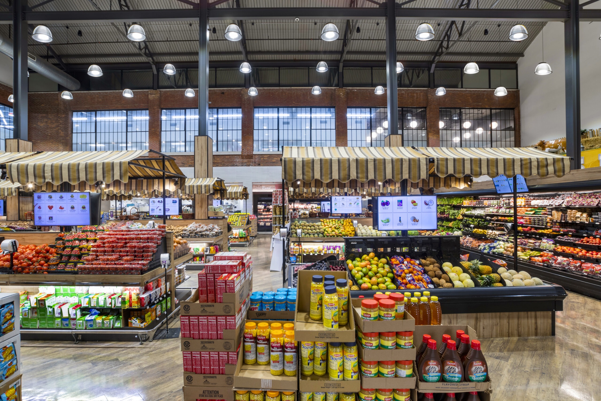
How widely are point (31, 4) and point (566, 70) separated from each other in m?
17.8

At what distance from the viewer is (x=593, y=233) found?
5734 millimetres

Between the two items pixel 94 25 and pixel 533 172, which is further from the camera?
pixel 94 25

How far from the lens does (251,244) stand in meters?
12.6

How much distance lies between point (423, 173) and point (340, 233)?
3.91 meters

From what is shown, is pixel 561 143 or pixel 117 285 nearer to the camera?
pixel 117 285

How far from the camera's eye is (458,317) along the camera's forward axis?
3.62m

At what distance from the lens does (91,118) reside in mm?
15359

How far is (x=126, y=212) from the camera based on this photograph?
1511cm

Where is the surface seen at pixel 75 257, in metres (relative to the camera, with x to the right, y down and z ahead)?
(-3.16, 0.80, 3.96)

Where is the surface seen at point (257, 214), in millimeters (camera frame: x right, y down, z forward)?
(-2503, 796, 16531)

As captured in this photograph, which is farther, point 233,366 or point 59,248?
point 59,248

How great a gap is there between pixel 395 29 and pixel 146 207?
622 inches

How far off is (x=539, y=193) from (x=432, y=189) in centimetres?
458

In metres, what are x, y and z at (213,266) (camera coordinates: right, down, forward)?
(-0.70, 0.53, 2.27)

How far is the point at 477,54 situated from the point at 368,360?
16910 millimetres

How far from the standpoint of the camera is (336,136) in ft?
49.3

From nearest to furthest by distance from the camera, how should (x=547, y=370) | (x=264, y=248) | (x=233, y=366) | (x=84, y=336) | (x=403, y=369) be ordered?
(x=403, y=369), (x=233, y=366), (x=547, y=370), (x=84, y=336), (x=264, y=248)

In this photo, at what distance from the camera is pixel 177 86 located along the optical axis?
14.9 meters

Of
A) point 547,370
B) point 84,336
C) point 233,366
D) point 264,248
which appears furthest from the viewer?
point 264,248

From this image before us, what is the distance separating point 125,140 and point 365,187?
13907mm

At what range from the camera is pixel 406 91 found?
48.6ft

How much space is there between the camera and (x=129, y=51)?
13.7 meters
